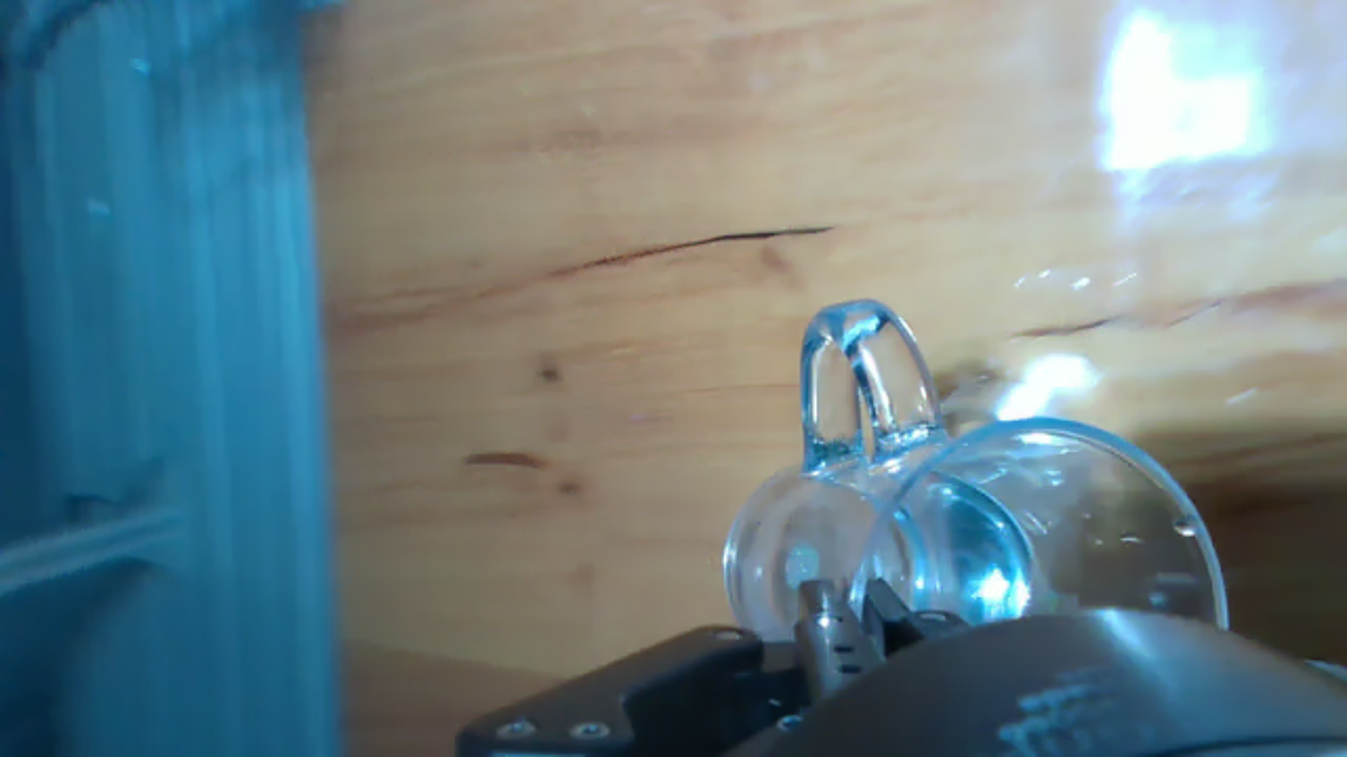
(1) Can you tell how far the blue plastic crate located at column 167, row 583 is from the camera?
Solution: Approx. 78.2 centimeters.
